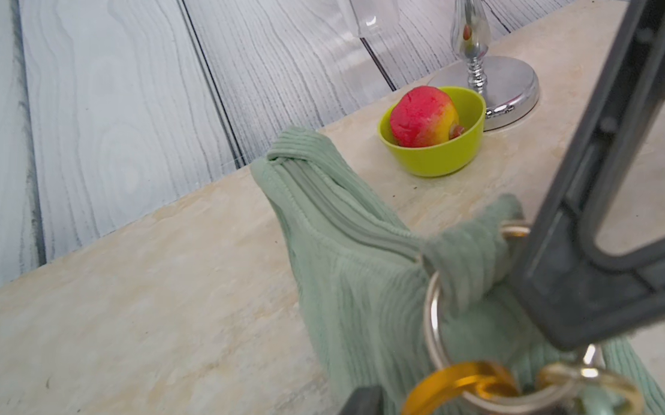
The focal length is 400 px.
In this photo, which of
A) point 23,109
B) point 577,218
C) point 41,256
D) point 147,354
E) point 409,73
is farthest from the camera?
point 409,73

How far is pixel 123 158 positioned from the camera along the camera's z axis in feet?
1.686

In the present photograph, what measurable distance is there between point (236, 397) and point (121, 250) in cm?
23.9

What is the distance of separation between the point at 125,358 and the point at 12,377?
94 mm

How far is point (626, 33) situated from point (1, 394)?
0.463m

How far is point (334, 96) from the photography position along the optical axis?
1.851ft

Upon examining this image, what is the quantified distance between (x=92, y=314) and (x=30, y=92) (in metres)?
0.216

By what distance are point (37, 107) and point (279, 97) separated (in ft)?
0.747

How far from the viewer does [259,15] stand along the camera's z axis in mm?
505

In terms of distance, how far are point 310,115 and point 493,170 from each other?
0.933 feet

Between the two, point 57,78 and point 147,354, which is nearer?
point 147,354

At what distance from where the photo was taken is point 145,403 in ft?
1.080

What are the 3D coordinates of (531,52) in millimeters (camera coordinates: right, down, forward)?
(271, -198, 490)

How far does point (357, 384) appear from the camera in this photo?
172mm

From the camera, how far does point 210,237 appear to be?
0.441 meters

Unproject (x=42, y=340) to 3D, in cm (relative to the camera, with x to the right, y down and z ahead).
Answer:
(-22.7, 9.8, 41.8)

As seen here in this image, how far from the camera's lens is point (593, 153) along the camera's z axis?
5.5 cm

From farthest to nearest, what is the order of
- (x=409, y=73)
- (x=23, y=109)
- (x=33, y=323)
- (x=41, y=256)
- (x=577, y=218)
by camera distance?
1. (x=409, y=73)
2. (x=41, y=256)
3. (x=23, y=109)
4. (x=33, y=323)
5. (x=577, y=218)

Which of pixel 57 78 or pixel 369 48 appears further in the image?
pixel 369 48

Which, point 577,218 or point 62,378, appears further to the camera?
point 62,378

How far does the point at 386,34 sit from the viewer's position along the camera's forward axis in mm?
550

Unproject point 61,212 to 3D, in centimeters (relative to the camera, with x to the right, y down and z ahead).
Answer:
(-26.9, 0.0, 51.1)

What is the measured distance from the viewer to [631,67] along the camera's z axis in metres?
0.054
